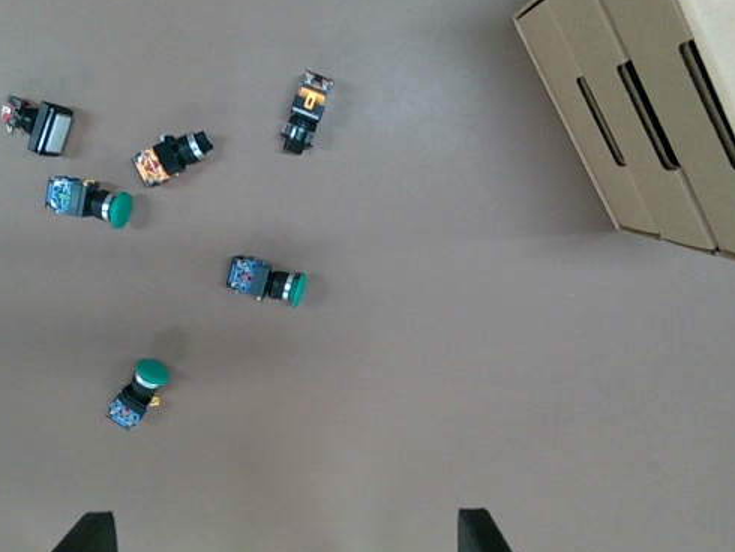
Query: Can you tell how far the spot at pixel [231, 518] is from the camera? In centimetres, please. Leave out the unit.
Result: 67.9
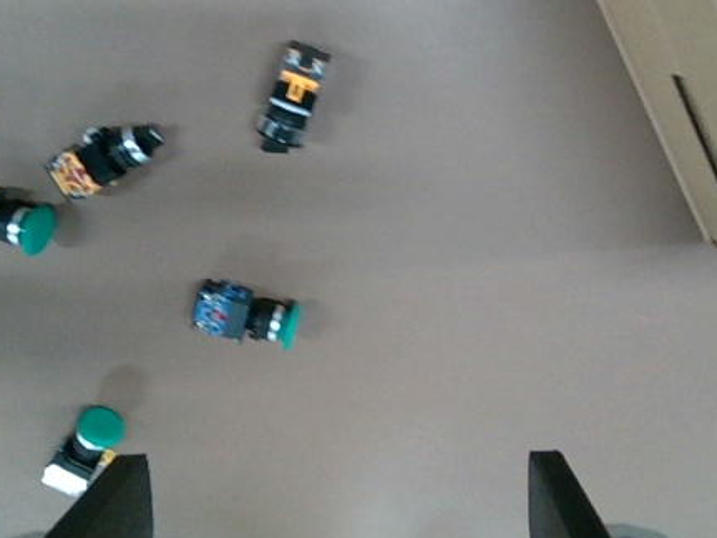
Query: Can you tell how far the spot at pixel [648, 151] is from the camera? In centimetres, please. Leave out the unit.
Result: 47.1
